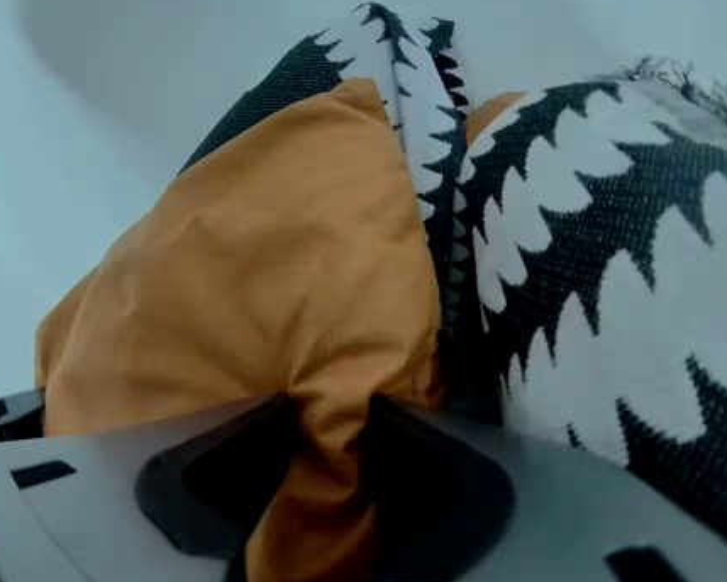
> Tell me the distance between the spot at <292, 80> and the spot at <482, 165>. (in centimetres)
14.9 centimetres.
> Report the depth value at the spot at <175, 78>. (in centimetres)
18.0 centimetres.
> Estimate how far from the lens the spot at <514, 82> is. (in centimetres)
18.1 centimetres.
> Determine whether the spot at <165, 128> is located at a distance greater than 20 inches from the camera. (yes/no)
No.
